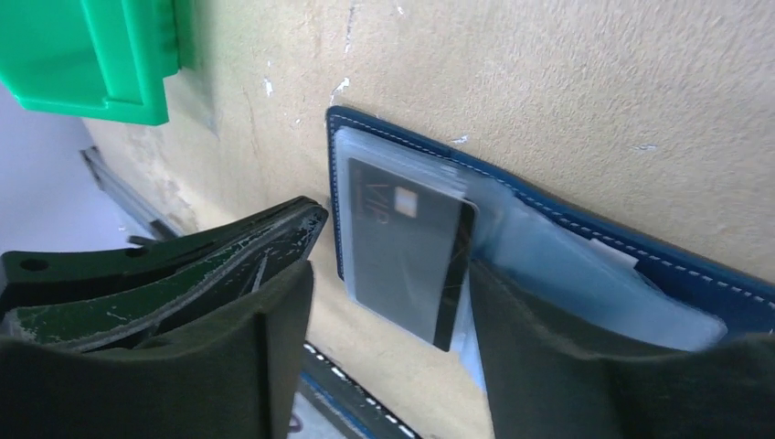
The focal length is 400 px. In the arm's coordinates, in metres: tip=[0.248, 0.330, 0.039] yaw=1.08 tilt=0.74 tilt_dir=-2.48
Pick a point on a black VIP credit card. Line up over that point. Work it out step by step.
Black VIP credit card: pixel (412, 223)
Spot straight below the gripper: (406, 253)
Offset right in the image ≈ 0.003 m
Offset up in the image ≈ 0.016 m
Image right, in the arm's axes = (cos(yaw), sin(yaw)) = (cos(1.08), sin(1.08)) = (0.471, 0.882)
Image up, in the arm's axes = (-sin(yaw), cos(yaw)) = (-0.882, 0.471)
Move = offset right × image right + offset up × image up = 0.003 × (0.471, 0.882) + 0.016 × (-0.882, 0.471) = (-0.013, 0.010) m
New position = tip + move = (0.248, 0.330) + (-0.013, 0.010) = (0.235, 0.340) m
Distance to move = √((-0.013)² + 0.010²) = 0.016 m
Already lined up (within 0.02 m)? 0.016 < 0.02, so yes
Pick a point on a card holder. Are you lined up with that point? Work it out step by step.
Card holder: pixel (703, 283)
Spot straight below the gripper: (406, 253)
Offset right in the image ≈ 0.088 m
Offset up in the image ≈ 0.031 m, after correcting for the viewing angle (in raw pixels, the point is below the landing spot)
Image right, in the arm's axes = (cos(yaw), sin(yaw)) = (cos(1.08), sin(1.08)) = (0.471, 0.882)
Image up, in the arm's axes = (-sin(yaw), cos(yaw)) = (-0.882, 0.471)
Move = offset right × image right + offset up × image up = 0.088 × (0.471, 0.882) + 0.031 × (-0.882, 0.471) = (0.014, 0.092) m
New position = tip + move = (0.248, 0.330) + (0.014, 0.092) = (0.262, 0.422) m
Distance to move = √(0.014² + 0.092²) = 0.093 m
Lined up (within 0.02 m)? 0.093 ≥ 0.02, so no
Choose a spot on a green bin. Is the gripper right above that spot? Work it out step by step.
Green bin: pixel (100, 80)
Spot straight below the gripper: (406, 253)
Offset right in the image ≈ -0.198 m
Offset up in the image ≈ 0.039 m
Image right, in the arm's axes = (cos(yaw), sin(yaw)) = (cos(1.08), sin(1.08)) = (0.471, 0.882)
Image up, in the arm's axes = (-sin(yaw), cos(yaw)) = (-0.882, 0.471)
Move = offset right × image right + offset up × image up = -0.198 × (0.471, 0.882) + 0.039 × (-0.882, 0.471) = (-0.128, -0.156) m
New position = tip + move = (0.248, 0.330) + (-0.128, -0.156) = (0.120, 0.174) m
Distance to move = √((-0.128)² + (-0.156)²) = 0.202 m
Lined up (within 0.02 m)? 0.202 ≥ 0.02, so no
